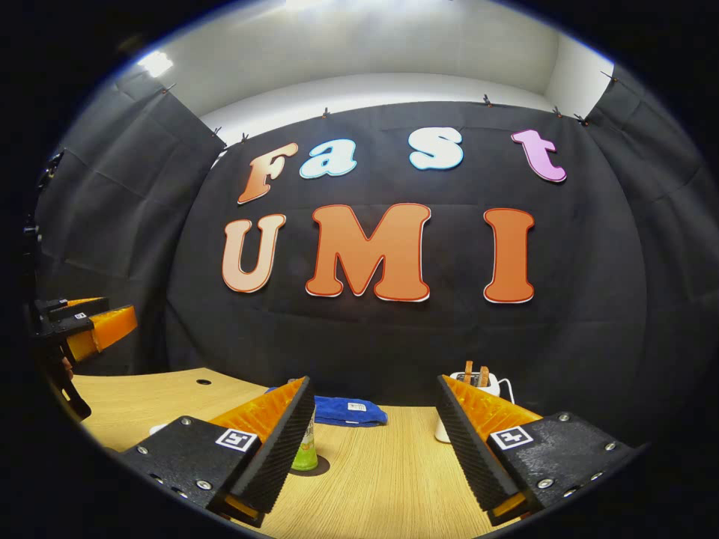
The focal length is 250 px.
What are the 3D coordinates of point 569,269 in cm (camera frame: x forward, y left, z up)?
(45.7, -55.4, 0.6)

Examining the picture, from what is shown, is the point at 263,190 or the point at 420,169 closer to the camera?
the point at 420,169

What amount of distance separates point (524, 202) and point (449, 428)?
2.289 feet

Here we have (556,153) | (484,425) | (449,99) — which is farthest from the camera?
(449,99)

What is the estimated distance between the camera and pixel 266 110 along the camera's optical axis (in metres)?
1.21

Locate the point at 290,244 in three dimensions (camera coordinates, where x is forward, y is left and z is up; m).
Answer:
(0.727, 0.214, 0.089)

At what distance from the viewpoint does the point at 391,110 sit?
835mm

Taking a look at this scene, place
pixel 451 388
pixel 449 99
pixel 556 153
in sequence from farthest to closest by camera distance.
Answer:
pixel 449 99, pixel 556 153, pixel 451 388

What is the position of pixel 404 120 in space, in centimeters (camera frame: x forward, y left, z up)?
(79.0, -17.0, 68.6)

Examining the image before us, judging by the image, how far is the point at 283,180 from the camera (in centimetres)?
85.0

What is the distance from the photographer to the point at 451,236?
59.1 cm

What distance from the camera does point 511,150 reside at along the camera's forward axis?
1.996ft

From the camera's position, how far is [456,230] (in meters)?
0.59

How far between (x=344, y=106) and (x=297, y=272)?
111.3 cm

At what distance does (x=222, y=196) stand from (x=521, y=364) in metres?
1.33

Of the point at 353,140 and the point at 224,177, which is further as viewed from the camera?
the point at 224,177

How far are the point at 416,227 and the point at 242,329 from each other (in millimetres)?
650

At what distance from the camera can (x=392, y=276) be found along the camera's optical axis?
2.004 ft

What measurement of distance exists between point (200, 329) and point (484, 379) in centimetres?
94.1

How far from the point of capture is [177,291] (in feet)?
2.77

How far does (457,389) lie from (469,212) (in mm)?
598

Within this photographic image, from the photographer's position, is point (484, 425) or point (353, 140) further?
point (353, 140)

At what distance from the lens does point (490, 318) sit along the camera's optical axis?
1.688 ft
